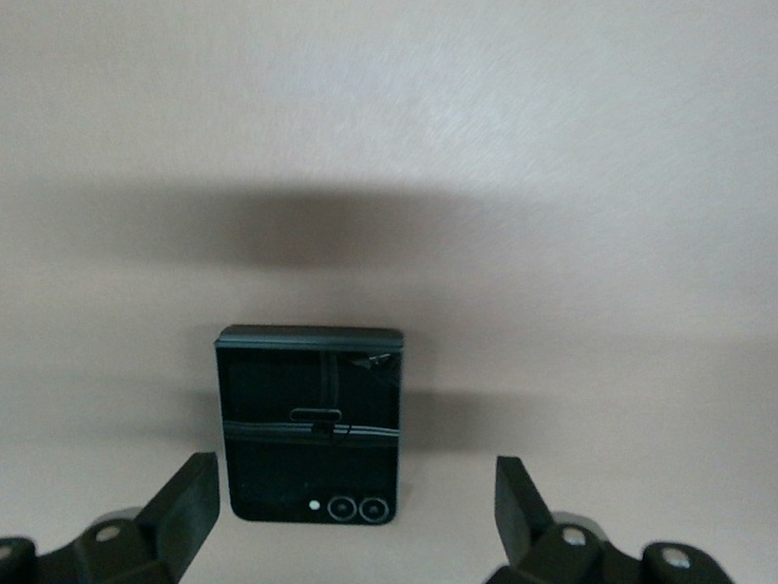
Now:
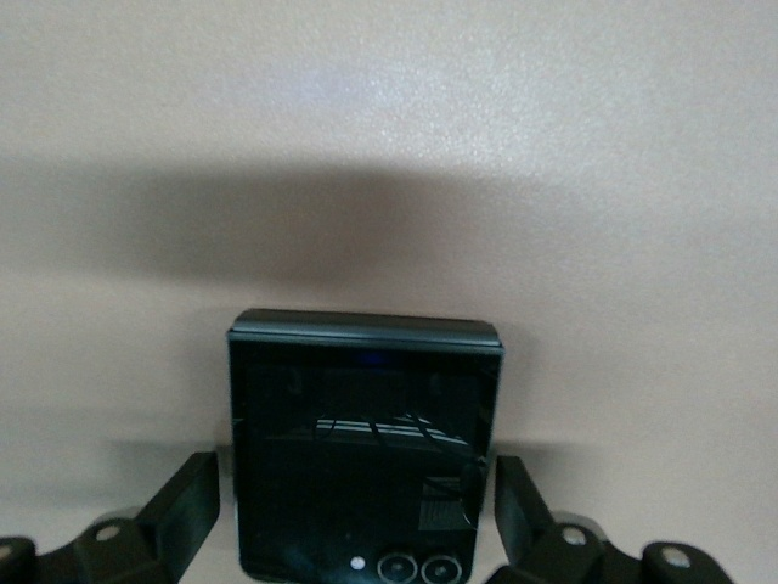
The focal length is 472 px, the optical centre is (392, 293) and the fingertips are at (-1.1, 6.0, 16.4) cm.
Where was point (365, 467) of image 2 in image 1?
[314, 432]
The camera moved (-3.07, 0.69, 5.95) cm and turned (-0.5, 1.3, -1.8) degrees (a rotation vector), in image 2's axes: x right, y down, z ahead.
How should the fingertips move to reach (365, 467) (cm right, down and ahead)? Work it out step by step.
In image 1: (314, 432)
Lens distortion: small
Corrected for the turn = (314, 432) rotated by (0.5, -1.3, 1.8) degrees = (299, 425)
Parallax in x = 299 − 365 = -66 px
Pixels from centre = 299 − 392 = -93 px
Depth = (focal length × move right − pixels from centre × move ahead) / parallax = (472 × (-3.07) − (-93) × 5.95) / (-66) = (-1449.04 − (-553.35)) / (-66) = -895.69 / (-66) = 13.6 cm
Right of the camera = (x − centre x) × depth / focal length = (365 − 392) × 13.6 / 472 = -0.8 cm
Down from the camera = (y − centre y) × depth / focal length = (467 − 293) × 13.6 / 472 = 5.0 cm
Offset = (right, down, depth) − fingertips = (-0.8, 5.0, 13.6) − (-1.1, 6.0, 16.4) = (0.3, -1.0, -2.8) cm
Between the fingers? maybe
